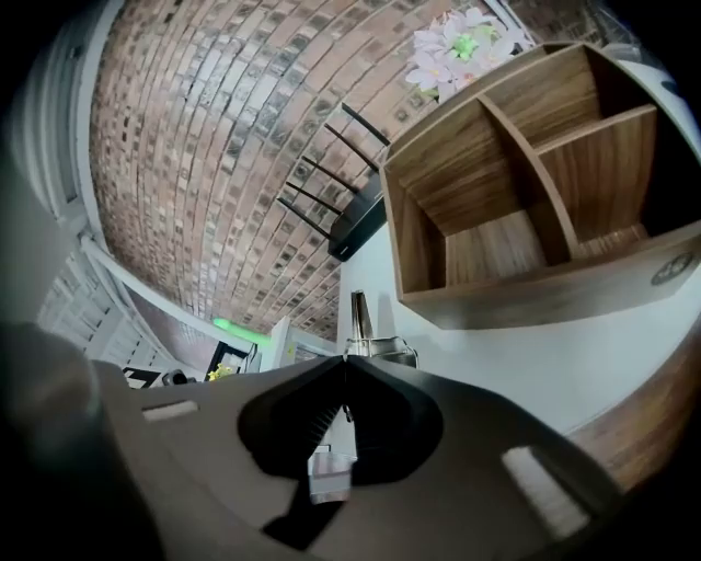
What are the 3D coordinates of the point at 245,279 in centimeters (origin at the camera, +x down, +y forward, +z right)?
(1.8, 80.6, -55.3)

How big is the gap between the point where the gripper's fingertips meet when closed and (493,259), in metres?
0.151

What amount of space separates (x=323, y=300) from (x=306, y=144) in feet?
2.381

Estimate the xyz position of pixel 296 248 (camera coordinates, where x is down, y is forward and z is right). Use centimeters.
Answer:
(-11.9, 66.6, -21.9)

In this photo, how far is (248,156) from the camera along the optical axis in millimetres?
412

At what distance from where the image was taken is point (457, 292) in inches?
2.91

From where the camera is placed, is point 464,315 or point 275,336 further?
point 275,336

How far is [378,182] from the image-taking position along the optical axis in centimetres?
33.4

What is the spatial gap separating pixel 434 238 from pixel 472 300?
9.5cm

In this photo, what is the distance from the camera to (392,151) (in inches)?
5.77

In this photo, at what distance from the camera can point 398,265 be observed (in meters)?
0.108

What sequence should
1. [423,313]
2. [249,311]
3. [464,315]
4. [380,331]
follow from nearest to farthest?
[464,315] → [423,313] → [380,331] → [249,311]

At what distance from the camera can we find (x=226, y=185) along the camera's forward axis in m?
0.471

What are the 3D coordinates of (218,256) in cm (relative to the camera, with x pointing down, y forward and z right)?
(-9.8, 69.5, -64.7)

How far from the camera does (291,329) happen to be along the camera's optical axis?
1.880 feet

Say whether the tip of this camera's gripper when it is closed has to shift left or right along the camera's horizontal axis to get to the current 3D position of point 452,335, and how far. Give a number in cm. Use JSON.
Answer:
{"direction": "right", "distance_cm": 9.6}

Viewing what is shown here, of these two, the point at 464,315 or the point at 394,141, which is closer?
the point at 464,315

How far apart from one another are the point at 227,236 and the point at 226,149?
35.8 cm

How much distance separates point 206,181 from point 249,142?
0.236 metres

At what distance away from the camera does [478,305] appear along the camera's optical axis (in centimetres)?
7.7

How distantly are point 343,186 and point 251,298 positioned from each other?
2.727 feet

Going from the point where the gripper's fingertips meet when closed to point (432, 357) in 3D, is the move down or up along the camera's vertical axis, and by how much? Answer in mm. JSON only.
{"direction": "down", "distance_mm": 19}

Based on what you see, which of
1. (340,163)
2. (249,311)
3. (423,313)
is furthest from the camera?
(249,311)

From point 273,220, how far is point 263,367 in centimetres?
54.8

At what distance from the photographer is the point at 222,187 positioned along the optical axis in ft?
1.556

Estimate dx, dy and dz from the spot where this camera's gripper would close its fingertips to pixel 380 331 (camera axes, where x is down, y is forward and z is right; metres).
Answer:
(0.014, 0.088, 0.046)

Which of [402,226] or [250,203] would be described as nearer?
[402,226]
